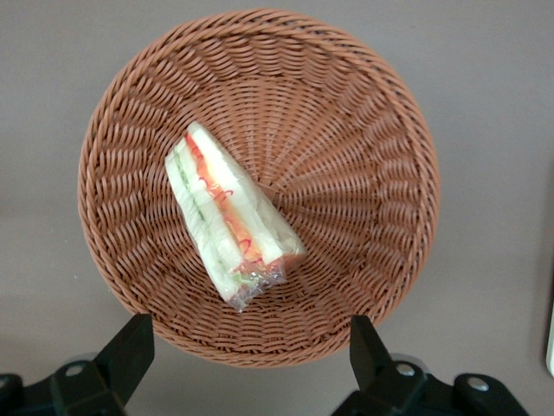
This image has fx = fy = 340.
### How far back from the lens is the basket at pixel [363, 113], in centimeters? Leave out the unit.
28.2

